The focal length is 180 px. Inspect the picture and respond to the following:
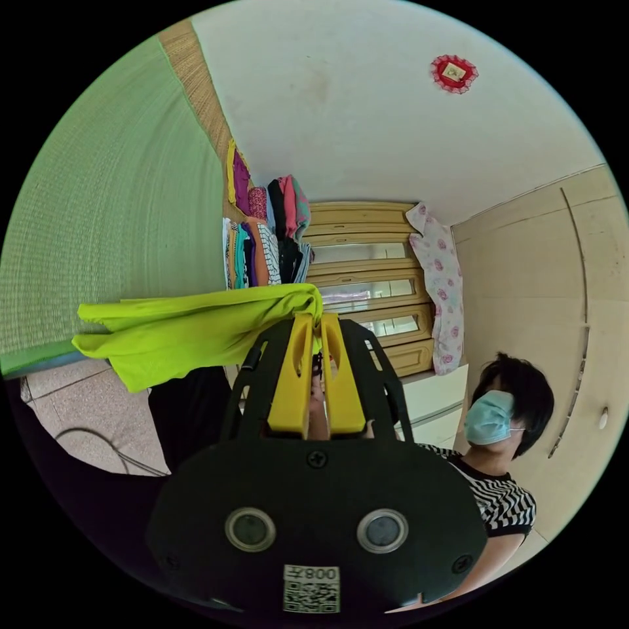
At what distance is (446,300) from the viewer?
1747 millimetres

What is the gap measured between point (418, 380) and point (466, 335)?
152.3 cm

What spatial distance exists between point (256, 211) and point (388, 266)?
1406 millimetres

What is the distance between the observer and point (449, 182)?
1.26m

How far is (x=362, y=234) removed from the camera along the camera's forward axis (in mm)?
1755

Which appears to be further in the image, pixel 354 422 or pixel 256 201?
pixel 256 201

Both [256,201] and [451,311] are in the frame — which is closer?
[256,201]

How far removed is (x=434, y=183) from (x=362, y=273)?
4.213 ft

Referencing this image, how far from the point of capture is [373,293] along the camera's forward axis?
1.91m

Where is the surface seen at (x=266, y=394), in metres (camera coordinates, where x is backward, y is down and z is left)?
(-0.071, 0.031, 0.021)

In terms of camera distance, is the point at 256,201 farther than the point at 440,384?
No

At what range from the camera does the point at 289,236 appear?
4.347 feet

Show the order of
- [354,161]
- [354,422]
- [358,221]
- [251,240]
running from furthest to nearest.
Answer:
[358,221], [354,161], [251,240], [354,422]

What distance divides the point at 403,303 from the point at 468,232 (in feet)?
6.78

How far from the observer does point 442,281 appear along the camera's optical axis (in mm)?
1774

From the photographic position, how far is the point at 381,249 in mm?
1838

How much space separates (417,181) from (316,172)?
102.9cm

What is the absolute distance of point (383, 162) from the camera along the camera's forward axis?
1118mm

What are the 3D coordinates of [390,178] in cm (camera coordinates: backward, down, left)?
(-134.9, -133.9, -69.3)

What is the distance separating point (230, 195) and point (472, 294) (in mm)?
3437

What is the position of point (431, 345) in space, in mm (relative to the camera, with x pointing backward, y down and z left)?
(-1940, 305, -1371)

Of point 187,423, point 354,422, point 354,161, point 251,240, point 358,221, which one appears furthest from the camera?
point 358,221

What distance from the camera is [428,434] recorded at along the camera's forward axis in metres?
2.03
